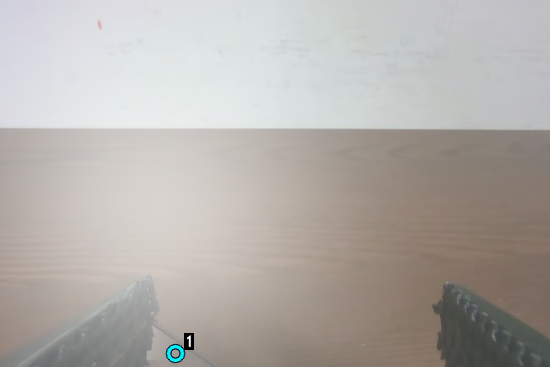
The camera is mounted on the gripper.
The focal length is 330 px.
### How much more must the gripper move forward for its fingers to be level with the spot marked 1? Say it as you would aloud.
Ten centimetres

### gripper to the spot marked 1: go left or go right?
Left

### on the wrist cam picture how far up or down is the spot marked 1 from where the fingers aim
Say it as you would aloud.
Down by fifteen centimetres

